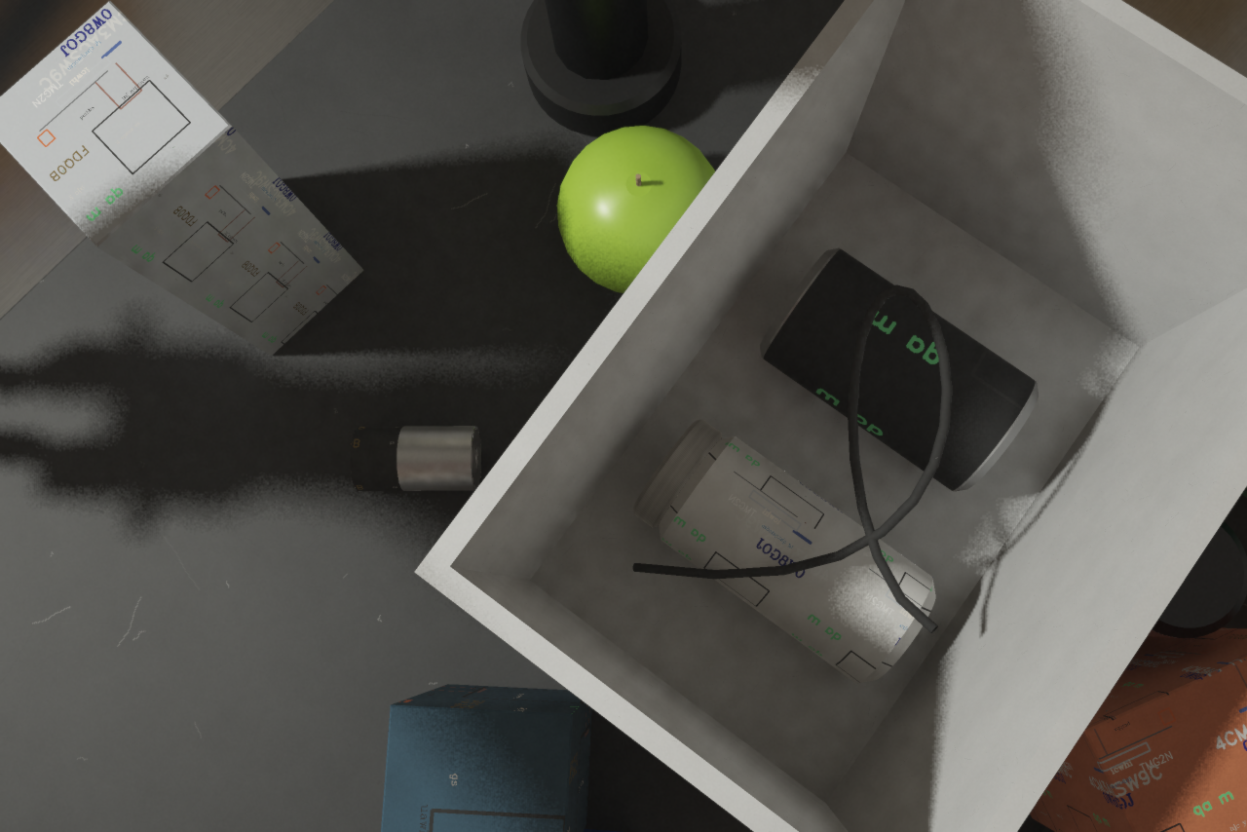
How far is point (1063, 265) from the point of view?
0.571m

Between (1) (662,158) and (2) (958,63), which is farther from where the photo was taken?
(1) (662,158)

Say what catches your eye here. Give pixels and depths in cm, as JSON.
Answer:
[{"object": "box", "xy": [170, 183], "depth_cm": 43.2}, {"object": "battery", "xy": [416, 458], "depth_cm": 57.0}]

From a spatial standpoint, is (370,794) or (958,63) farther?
(370,794)

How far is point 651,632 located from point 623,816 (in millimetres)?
91

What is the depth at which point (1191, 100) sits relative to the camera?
40.4 centimetres

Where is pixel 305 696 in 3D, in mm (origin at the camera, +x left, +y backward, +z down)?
(162, -586, 143)

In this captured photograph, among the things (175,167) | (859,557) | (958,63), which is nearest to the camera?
(175,167)

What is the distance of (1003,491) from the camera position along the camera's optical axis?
58.6 centimetres

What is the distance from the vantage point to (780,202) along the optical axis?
51.7 centimetres

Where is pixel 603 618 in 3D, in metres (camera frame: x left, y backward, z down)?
(0.010, -0.583, 0.103)

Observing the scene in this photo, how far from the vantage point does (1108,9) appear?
396 millimetres

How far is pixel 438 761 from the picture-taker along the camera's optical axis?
45.8 cm

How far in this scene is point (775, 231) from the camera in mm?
569

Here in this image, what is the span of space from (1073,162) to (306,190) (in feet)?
1.287

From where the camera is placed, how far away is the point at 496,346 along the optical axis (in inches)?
24.08

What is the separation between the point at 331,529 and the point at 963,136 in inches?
14.49

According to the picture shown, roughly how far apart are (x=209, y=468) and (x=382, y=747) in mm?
173
